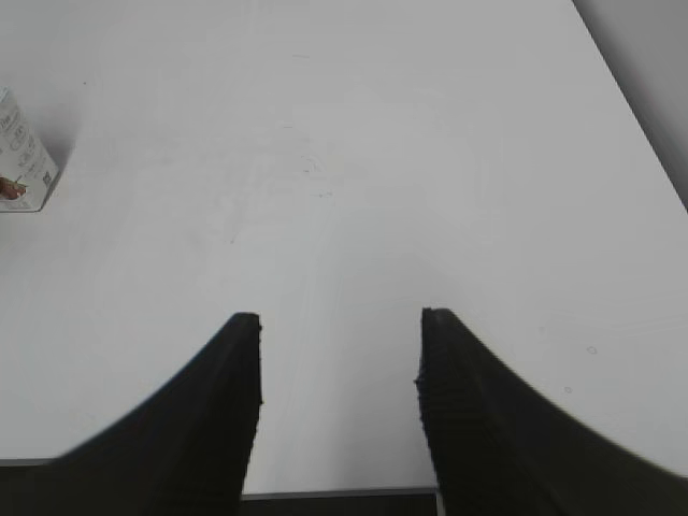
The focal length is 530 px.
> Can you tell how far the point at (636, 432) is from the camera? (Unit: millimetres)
approximately 339 millimetres
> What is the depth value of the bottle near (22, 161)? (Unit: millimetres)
approximately 422 millimetres
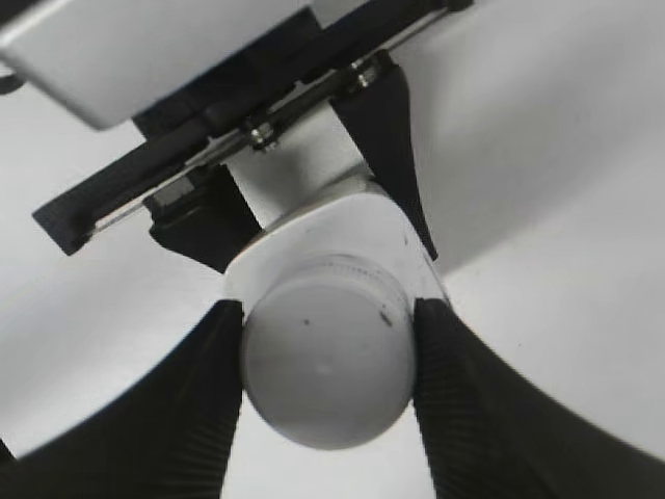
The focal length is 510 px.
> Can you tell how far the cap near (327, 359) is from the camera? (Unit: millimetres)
approximately 103 millimetres
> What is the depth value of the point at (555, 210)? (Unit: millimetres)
approximately 210 millimetres
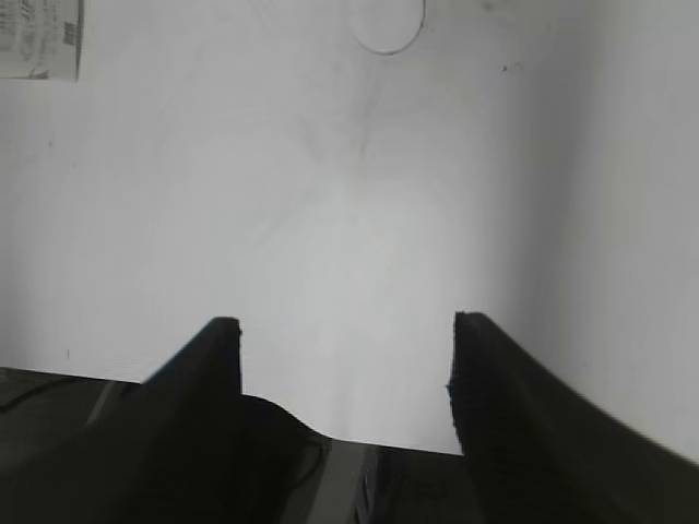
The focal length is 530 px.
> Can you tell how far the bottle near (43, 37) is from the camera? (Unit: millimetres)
approximately 272 millimetres
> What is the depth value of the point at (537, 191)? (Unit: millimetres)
approximately 290 millimetres
